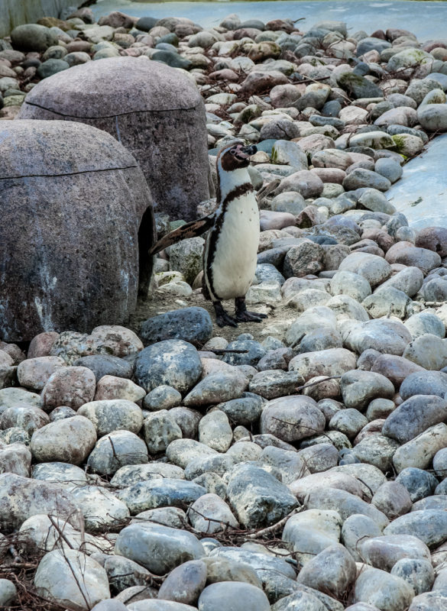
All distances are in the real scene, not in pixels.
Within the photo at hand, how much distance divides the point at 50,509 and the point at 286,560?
0.74 meters

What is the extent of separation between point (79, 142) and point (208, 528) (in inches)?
144

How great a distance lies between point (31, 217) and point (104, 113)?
342cm

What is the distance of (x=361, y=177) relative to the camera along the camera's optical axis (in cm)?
1264

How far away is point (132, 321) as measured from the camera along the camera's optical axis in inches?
313

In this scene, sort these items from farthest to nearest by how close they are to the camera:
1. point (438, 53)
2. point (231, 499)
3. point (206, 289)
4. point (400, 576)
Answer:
point (438, 53) > point (206, 289) > point (231, 499) > point (400, 576)

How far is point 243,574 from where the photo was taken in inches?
134

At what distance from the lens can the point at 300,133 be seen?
49.9 ft

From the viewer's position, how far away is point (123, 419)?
5512 mm

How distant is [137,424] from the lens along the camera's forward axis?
5547 mm

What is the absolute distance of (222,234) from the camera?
798 centimetres

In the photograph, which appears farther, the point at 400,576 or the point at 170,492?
the point at 170,492

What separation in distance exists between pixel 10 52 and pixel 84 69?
36.4ft

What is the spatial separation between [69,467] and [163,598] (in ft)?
5.46

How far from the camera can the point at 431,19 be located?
21547 millimetres

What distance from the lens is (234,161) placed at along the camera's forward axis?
7.78 meters

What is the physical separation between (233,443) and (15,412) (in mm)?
908

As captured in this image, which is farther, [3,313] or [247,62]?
[247,62]

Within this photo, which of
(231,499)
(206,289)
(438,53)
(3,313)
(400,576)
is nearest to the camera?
(400,576)

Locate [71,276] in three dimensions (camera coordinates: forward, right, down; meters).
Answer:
(7.08, -0.79, -0.15)

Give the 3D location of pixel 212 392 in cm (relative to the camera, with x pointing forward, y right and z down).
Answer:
(601, -5, 38)

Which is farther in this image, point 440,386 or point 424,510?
point 440,386

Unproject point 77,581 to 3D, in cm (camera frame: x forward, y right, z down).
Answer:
(320, -34, 65)
